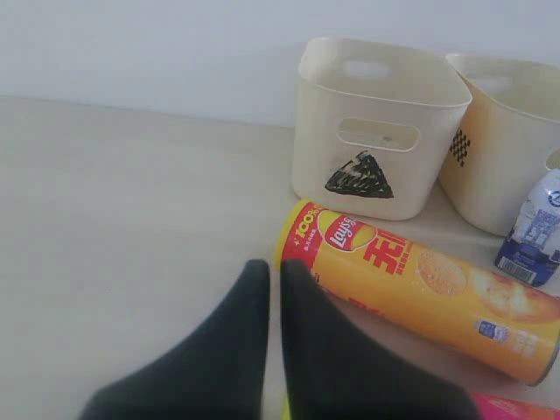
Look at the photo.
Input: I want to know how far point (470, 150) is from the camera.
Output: 0.491 meters
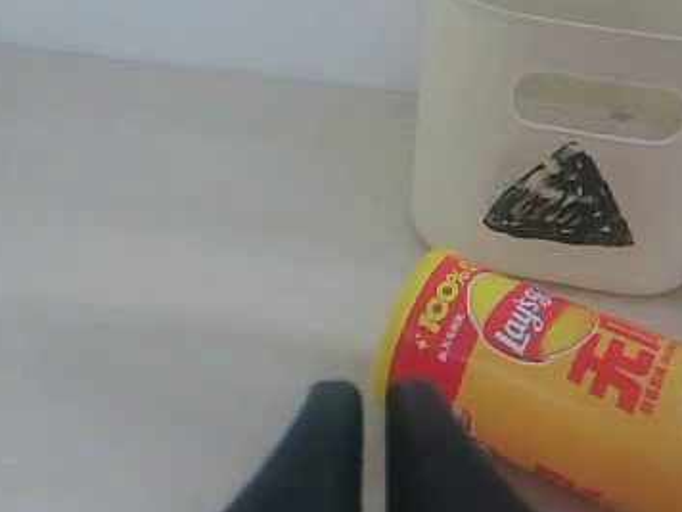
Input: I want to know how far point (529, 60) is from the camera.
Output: 0.414 meters
